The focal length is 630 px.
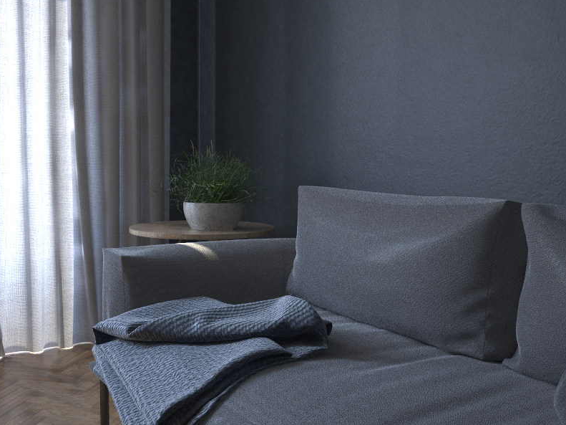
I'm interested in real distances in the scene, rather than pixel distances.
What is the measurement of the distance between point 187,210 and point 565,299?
1545mm

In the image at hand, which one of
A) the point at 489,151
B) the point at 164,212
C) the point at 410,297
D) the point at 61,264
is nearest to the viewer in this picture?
the point at 410,297

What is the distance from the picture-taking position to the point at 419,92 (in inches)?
82.3

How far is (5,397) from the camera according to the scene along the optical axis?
7.69 ft

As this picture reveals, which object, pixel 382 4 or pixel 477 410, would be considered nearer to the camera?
pixel 477 410

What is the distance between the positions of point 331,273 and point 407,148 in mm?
564

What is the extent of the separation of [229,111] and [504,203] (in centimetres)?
196

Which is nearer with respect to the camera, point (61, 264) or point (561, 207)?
point (561, 207)

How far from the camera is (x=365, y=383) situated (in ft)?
4.29

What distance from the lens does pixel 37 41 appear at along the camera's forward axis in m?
2.81

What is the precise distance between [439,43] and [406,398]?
1220 millimetres

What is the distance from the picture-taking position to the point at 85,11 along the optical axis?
2908mm

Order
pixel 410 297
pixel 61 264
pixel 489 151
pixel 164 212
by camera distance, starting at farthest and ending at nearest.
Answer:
pixel 164 212
pixel 61 264
pixel 489 151
pixel 410 297

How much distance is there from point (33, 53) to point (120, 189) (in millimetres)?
718

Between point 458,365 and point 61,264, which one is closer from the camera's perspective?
point 458,365

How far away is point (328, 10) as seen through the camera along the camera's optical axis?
97.9 inches

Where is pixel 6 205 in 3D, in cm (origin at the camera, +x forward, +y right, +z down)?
(278, -120, -3)

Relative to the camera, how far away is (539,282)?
4.29ft

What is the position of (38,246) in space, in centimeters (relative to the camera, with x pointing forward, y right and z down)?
(286, -110, 15)

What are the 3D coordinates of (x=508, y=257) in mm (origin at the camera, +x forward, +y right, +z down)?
(1483, 529, 106)

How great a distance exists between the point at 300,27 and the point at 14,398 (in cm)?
182

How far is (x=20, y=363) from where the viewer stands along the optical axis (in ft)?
9.00

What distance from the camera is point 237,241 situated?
2197mm
